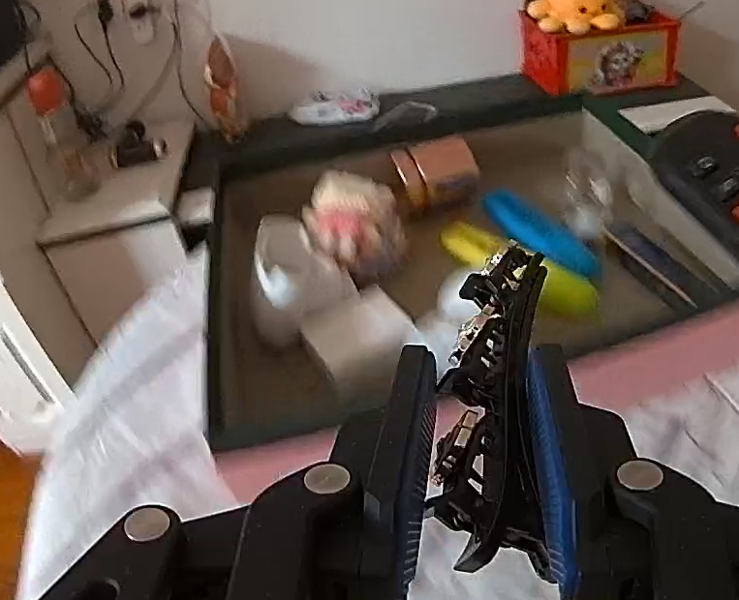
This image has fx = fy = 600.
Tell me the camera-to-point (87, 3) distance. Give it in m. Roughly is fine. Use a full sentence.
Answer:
In this image, the depth of point (87, 3) is roughly 1.08 meters.
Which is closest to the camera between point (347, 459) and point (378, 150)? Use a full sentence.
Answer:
Of point (347, 459) and point (378, 150), nearest the camera position is point (347, 459).
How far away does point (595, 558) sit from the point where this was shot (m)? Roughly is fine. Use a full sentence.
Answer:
From where the picture was taken, point (595, 558) is about 0.07 meters away.
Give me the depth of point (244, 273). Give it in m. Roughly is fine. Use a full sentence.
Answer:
In camera coordinates, point (244, 273) has a depth of 0.35 meters.
